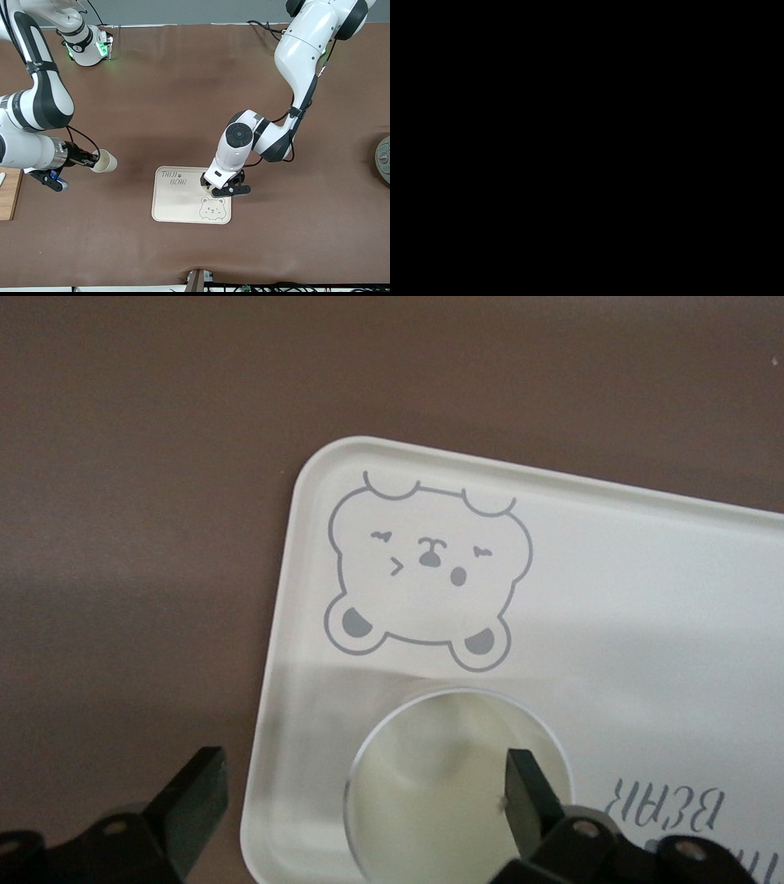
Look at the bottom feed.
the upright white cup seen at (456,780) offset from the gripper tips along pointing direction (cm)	6.6
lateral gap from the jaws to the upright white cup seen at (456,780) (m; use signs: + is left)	-0.040
